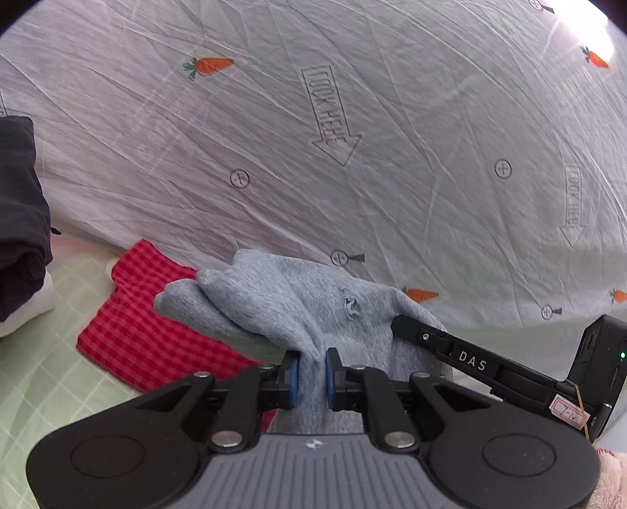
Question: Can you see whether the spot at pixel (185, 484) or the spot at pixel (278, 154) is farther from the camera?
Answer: spot at pixel (278, 154)

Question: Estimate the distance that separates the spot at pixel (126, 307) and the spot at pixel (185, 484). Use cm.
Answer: 31.8

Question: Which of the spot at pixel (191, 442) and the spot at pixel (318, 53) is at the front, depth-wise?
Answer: spot at pixel (191, 442)

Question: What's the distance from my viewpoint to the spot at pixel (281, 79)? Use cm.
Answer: 31.4

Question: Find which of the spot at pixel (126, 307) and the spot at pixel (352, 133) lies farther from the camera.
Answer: spot at pixel (352, 133)

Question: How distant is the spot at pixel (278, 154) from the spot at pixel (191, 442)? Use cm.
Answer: 38.0

